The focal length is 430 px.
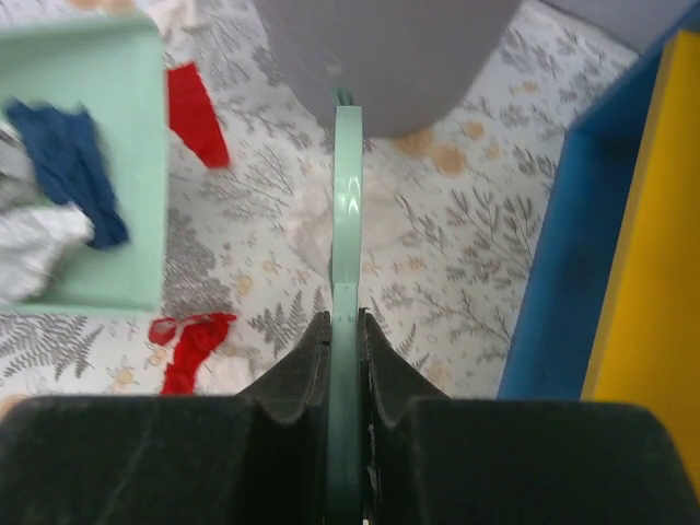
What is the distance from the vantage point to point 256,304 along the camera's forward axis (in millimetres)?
378

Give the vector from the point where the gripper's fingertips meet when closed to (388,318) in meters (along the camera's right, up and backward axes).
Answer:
(0.035, -0.026, -0.225)

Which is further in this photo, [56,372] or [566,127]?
[566,127]

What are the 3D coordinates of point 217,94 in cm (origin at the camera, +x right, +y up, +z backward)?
(-12.7, 16.5, -40.7)

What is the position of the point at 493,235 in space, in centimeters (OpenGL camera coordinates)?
(12.8, 2.8, -38.4)

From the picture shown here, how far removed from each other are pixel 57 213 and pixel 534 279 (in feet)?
1.150

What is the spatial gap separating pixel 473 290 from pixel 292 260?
16.1cm

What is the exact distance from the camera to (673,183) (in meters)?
0.240

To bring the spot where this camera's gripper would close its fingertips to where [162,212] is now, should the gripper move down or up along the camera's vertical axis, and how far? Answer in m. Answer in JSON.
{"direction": "up", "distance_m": 0.046}

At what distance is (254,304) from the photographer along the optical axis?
0.378 meters

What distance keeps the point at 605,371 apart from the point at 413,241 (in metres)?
0.193

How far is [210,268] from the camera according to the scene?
383 millimetres

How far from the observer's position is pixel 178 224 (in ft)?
1.277

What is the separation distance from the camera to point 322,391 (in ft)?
0.266

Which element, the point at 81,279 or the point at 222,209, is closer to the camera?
the point at 81,279

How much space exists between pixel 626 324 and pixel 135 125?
274mm

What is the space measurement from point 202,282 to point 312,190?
0.127m

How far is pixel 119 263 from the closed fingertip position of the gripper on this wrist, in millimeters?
135

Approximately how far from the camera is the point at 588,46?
40.9 cm

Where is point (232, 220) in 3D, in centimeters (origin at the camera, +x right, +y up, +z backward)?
(-10.7, 4.2, -38.9)

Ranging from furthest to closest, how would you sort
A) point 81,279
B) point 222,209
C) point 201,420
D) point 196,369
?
1. point 222,209
2. point 196,369
3. point 81,279
4. point 201,420

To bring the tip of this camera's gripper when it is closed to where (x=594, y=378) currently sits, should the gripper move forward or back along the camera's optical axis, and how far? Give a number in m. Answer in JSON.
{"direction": "forward", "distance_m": 0.080}

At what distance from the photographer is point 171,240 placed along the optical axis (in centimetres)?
38.7

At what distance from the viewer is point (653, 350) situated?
0.227 meters

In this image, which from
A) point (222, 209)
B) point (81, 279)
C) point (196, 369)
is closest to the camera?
point (81, 279)

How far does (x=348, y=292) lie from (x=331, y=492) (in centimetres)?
6.1

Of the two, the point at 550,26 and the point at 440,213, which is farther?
the point at 550,26
